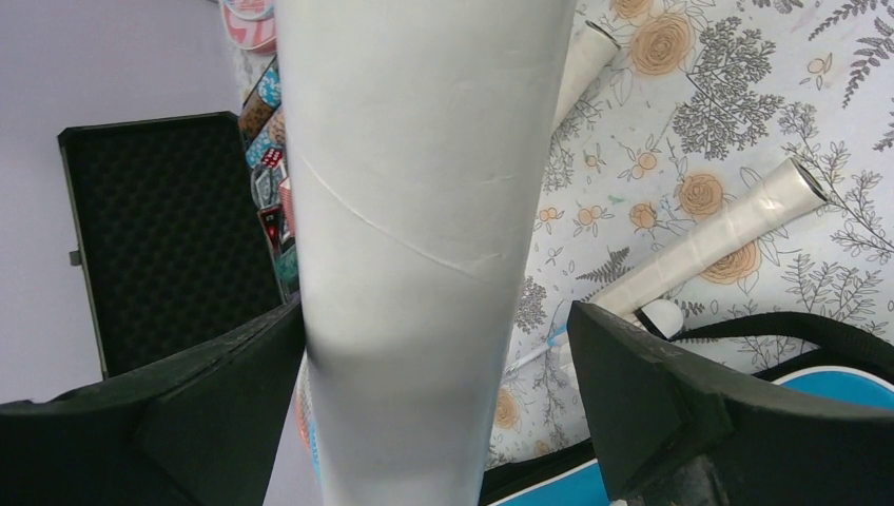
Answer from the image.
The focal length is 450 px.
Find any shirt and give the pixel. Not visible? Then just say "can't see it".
can't see it

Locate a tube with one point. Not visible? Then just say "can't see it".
(422, 211)

